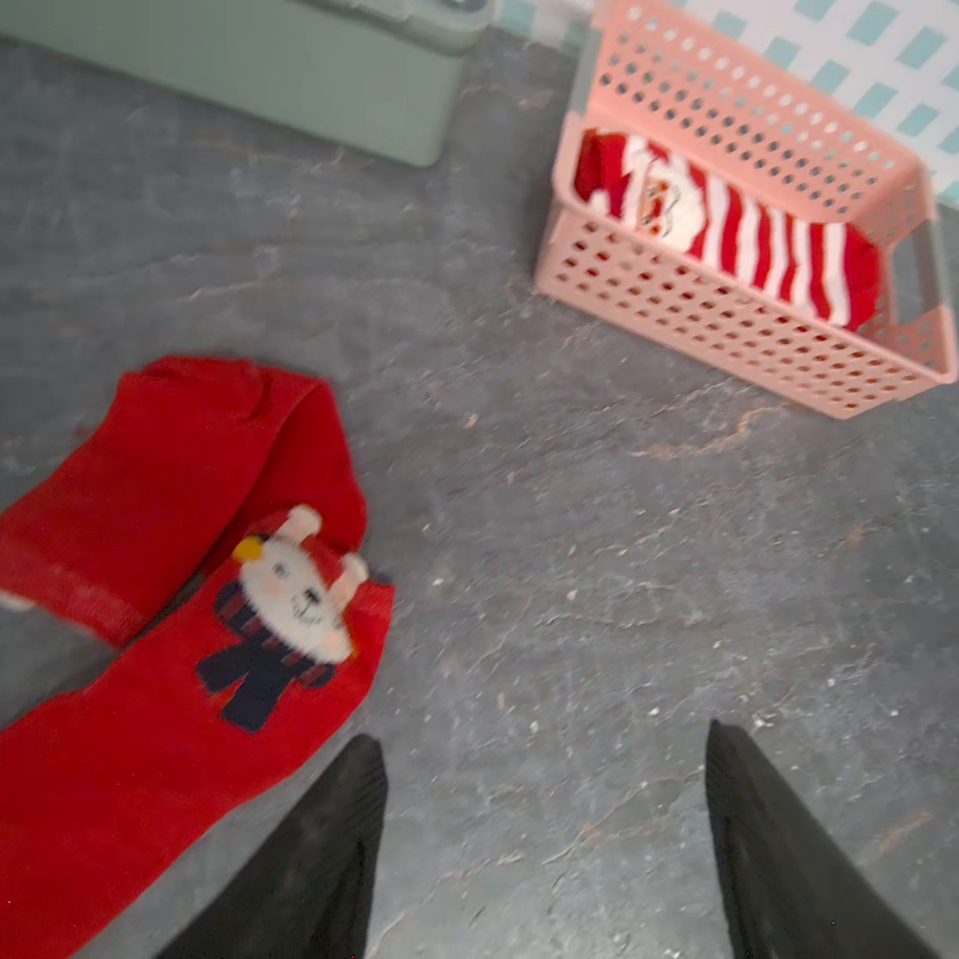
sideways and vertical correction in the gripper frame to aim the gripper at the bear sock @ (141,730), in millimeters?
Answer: 160 millimeters left and 97 millimeters down
